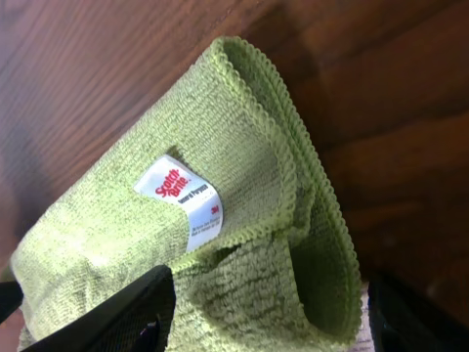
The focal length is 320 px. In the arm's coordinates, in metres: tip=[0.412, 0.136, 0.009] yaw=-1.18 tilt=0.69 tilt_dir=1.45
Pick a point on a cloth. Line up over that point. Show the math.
Cloth: pixel (267, 283)
Spot straight below the gripper: (269, 291)
Error right in the picture ≈ 0.006 m
Error up in the picture ≈ 0.007 m
Picture right, in the arm's axes = (cos(yaw), sin(yaw)) = (cos(-1.18), sin(-1.18)) = (0.381, -0.925)
Picture up, in the arm's axes = (-sin(yaw), cos(yaw)) = (0.925, 0.381)
Move = error right × picture right + error up × picture up = 0.006 × (0.381, -0.925) + 0.007 × (0.925, 0.381) = (0.009, -0.003) m
New position = tip + move = (0.412, 0.136) + (0.009, -0.003) = (0.421, 0.133) m
Distance to move = √(0.009² + (-0.003)²) = 0.009 m
Lined up before the move (within 0.02 m)? 0.009 < 0.02, so yes
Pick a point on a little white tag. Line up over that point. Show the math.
Little white tag: pixel (169, 182)
Spot straight below the gripper: (269, 291)
Error right in the picture ≈ -0.043 m
Error up in the picture ≈ 0.029 m
Picture right, in the arm's axes = (cos(yaw), sin(yaw)) = (cos(-1.18), sin(-1.18)) = (0.381, -0.925)
Picture up, in the arm's axes = (-sin(yaw), cos(yaw)) = (0.925, 0.381)
Move = error right × picture right + error up × picture up = -0.043 × (0.381, -0.925) + 0.029 × (0.925, 0.381) = (0.010, 0.051) m
New position = tip + move = (0.412, 0.136) + (0.010, 0.051) = (0.422, 0.187) m
Distance to move = √(0.010² + 0.051²) = 0.052 m
Lined up before the move (within 0.02 m)? 0.052 ≥ 0.02, so no
